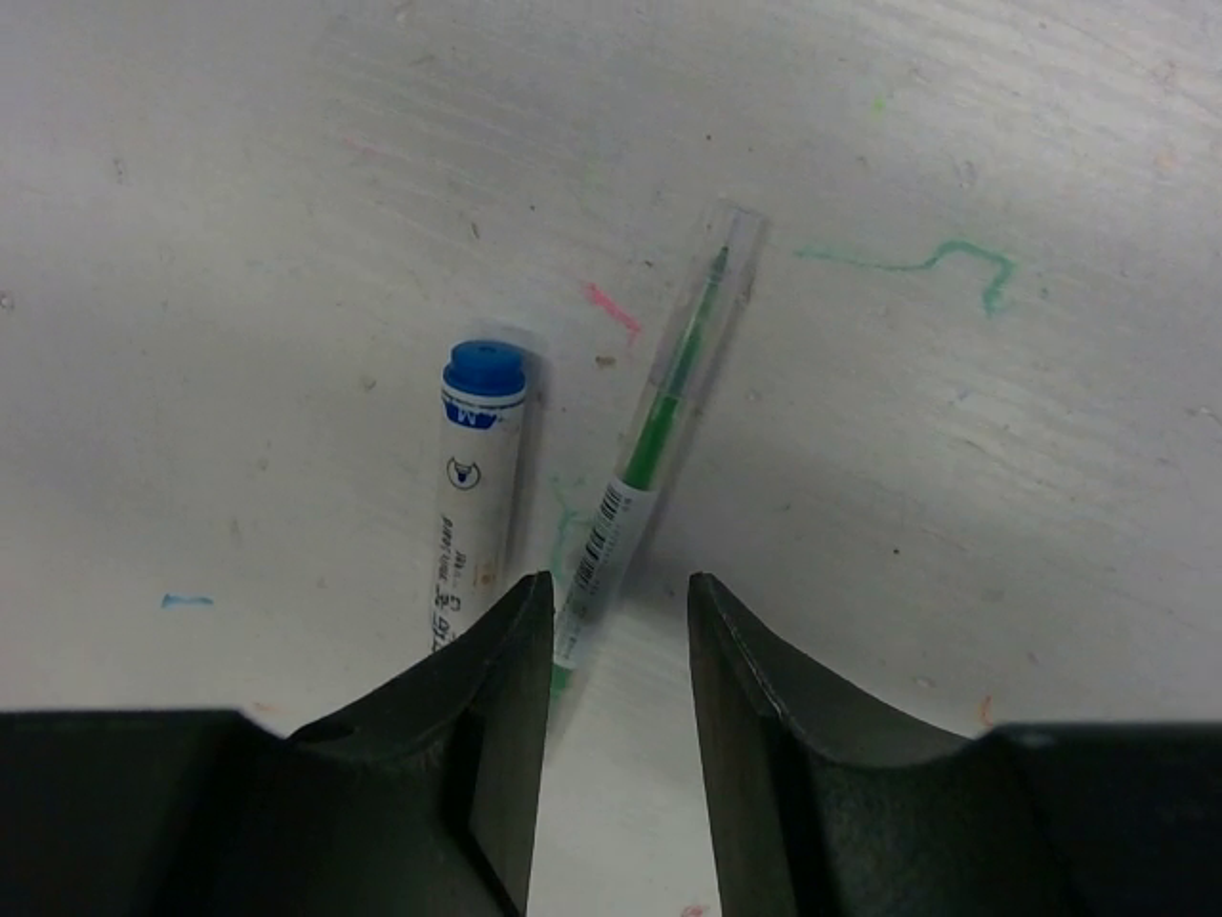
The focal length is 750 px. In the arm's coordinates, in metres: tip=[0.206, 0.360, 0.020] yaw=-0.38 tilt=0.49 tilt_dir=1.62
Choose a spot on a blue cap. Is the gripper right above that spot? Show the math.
Blue cap: pixel (485, 367)
Spot straight below the gripper: (626, 543)
Offset right in the image ≈ -0.023 m
Offset up in the image ≈ 0.039 m
Image right, in the arm's axes = (cos(yaw), sin(yaw)) = (cos(-0.38), sin(-0.38)) = (0.929, -0.371)
Image up, in the arm's axes = (-sin(yaw), cos(yaw)) = (0.371, 0.929)
Move = offset right × image right + offset up × image up = -0.023 × (0.929, -0.371) + 0.039 × (0.371, 0.929) = (-0.007, 0.045) m
Goal = tip + move = (0.206, 0.360) + (-0.007, 0.045) = (0.199, 0.405) m
Distance to move = √((-0.007)² + 0.045²) = 0.046 m
Lined up (within 0.02 m)? 0.046 ≥ 0.02, so no
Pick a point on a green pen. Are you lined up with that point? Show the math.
Green pen: pixel (715, 291)
Spot straight below the gripper: (626, 543)
Offset right in the image ≈ 0.016 m
Offset up in the image ≈ 0.052 m
Image right, in the arm's axes = (cos(yaw), sin(yaw)) = (cos(-0.38), sin(-0.38)) = (0.929, -0.371)
Image up, in the arm's axes = (-sin(yaw), cos(yaw)) = (0.371, 0.929)
Move = offset right × image right + offset up × image up = 0.016 × (0.929, -0.371) + 0.052 × (0.371, 0.929) = (0.034, 0.042) m
Goal = tip + move = (0.206, 0.360) + (0.034, 0.042) = (0.240, 0.402) m
Distance to move = √(0.034² + 0.042²) = 0.054 m
Lined up (within 0.02 m)? 0.054 ≥ 0.02, so no
